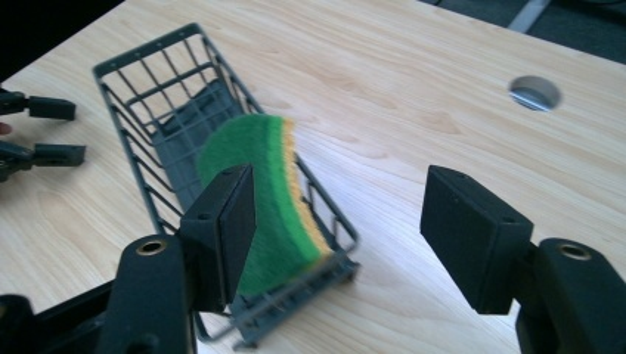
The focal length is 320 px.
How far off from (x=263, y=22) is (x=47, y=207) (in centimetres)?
32.4

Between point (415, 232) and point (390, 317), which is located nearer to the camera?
point (390, 317)

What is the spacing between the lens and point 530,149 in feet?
0.978

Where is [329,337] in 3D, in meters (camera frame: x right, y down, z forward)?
(0.013, 0.118, 0.235)

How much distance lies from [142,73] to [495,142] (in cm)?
40.6

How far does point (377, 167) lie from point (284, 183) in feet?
0.496

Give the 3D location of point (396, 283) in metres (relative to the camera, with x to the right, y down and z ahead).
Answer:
(0.065, 0.084, 0.250)

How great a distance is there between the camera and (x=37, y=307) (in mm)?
263

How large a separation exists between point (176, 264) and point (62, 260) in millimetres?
300

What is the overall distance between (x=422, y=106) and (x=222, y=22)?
0.290 metres

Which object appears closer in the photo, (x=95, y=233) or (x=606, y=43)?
(x=95, y=233)

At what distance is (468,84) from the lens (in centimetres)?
34.3

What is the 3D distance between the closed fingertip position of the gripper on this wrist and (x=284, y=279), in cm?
6.7

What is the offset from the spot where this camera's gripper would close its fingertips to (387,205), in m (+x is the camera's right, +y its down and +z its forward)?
(0.057, 0.019, 0.170)

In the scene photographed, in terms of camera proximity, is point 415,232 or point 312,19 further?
point 312,19

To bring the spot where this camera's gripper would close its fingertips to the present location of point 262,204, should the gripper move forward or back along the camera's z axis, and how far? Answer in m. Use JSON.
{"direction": "forward", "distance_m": 0.057}

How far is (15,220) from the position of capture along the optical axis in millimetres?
305

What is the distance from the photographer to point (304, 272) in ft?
0.523

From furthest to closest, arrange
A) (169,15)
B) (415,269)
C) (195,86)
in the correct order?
1. (169,15)
2. (195,86)
3. (415,269)

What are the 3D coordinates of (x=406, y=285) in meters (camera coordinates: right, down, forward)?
(0.073, 0.084, 0.248)

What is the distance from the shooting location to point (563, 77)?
1.107ft

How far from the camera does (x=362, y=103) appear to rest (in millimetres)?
341

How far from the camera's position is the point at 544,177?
283 millimetres

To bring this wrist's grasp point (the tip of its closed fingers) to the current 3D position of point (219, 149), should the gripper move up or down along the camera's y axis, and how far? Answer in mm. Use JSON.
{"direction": "up", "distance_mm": 23}

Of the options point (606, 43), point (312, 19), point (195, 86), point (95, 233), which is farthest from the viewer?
point (606, 43)

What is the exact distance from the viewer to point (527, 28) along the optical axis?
4.110 feet

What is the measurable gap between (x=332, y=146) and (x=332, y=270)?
0.448ft
